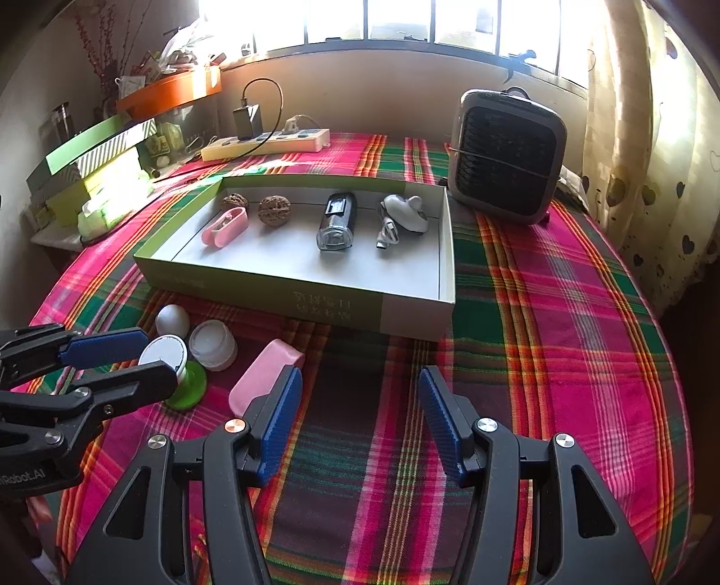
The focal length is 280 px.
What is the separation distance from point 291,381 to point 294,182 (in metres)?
0.218

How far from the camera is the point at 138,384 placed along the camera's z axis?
8.6 cm

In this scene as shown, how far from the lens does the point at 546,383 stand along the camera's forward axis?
138 mm

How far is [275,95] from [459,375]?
27.09 inches

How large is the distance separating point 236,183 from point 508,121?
0.287 metres

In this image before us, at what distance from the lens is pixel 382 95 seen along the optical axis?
0.471m

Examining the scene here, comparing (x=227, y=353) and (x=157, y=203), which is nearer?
(x=227, y=353)

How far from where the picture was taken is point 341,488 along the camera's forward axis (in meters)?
0.108

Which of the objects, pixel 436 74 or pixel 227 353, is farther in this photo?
pixel 436 74

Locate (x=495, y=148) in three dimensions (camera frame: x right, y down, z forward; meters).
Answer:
(0.131, -0.146, 0.212)

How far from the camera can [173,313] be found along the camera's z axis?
0.151 metres

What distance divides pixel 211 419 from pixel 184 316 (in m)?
0.072

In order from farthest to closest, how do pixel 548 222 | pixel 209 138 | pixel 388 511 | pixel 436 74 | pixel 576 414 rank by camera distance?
pixel 209 138 → pixel 436 74 → pixel 548 222 → pixel 576 414 → pixel 388 511

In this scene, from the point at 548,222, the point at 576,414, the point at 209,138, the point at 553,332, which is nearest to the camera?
the point at 576,414

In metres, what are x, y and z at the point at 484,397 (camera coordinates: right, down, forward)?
(0.071, 0.053, 0.137)

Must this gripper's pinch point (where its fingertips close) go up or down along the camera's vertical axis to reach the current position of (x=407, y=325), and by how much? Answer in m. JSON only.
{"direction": "up", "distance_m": 0.023}

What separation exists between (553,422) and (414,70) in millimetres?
620

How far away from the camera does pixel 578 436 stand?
0.365 feet

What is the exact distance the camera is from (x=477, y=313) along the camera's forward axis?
0.580 feet

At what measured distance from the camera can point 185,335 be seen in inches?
6.23

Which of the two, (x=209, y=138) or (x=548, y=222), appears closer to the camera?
(x=548, y=222)

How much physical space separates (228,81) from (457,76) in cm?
54.4

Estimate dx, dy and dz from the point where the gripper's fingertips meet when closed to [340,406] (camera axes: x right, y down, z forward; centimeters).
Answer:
(-1.0, 1.8, 0.8)

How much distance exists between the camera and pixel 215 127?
0.547 metres

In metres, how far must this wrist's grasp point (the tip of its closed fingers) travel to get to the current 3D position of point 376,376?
0.022

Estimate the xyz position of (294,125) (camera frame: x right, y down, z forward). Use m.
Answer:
(-0.116, -0.321, 0.423)

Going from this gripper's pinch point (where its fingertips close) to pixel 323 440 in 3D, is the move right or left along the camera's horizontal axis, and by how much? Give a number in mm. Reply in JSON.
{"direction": "left", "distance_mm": 18}
